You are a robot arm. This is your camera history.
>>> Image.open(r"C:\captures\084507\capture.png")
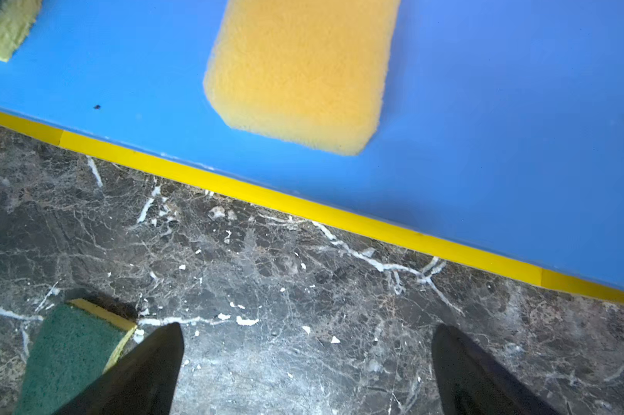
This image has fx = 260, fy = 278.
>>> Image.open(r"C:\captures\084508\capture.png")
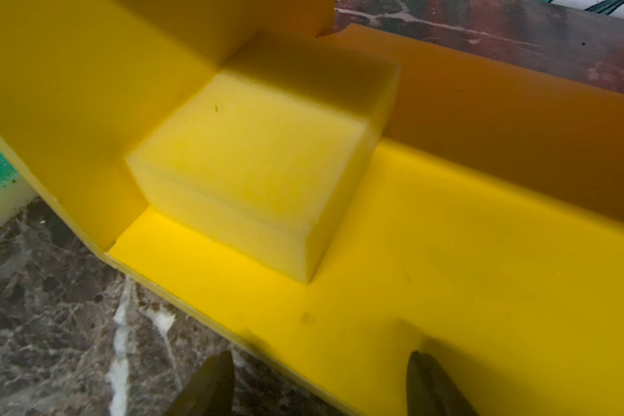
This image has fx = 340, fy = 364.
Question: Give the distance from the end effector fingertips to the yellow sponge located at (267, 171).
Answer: around 5.8 centimeters

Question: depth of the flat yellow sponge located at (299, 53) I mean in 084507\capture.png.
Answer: around 10.7 centimeters

